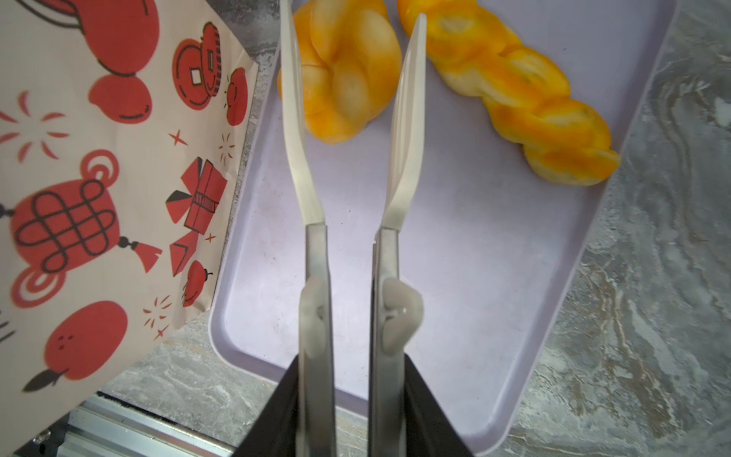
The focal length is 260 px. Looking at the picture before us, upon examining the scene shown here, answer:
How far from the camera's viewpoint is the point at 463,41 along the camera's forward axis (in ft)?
0.583

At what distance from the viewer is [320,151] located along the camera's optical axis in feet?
0.711

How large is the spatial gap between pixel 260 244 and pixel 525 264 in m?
0.226

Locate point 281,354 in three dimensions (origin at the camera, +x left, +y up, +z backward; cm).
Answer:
(6.7, -11.2, -23.5)

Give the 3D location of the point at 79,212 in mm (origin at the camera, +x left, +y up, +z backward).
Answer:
(115, 4, -107)

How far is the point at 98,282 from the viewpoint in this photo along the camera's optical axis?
124 millimetres

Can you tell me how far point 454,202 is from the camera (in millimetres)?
212

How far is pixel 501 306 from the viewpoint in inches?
8.50

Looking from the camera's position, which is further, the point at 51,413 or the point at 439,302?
the point at 439,302

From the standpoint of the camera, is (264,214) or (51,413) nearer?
(51,413)

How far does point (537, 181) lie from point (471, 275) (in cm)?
8.8

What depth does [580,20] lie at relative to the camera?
0.636 ft

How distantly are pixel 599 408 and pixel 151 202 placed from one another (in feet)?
1.204

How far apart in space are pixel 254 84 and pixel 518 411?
0.349 meters

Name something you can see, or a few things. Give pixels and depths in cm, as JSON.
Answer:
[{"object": "long orange-golden twisted loaf", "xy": [514, 90], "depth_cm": 17.6}]

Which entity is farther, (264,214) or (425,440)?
(264,214)

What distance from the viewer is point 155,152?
135mm

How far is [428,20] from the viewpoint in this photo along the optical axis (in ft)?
0.589
